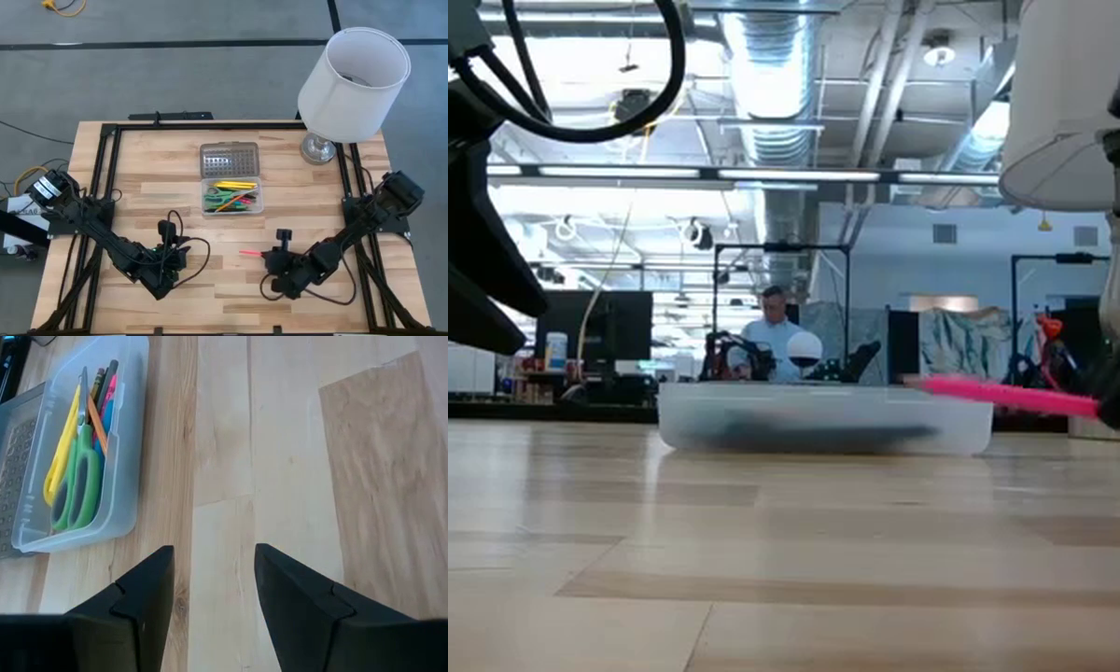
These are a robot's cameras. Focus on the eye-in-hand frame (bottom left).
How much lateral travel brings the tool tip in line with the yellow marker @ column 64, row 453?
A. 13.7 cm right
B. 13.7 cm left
B

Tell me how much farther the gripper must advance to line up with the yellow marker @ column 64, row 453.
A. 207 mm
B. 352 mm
A

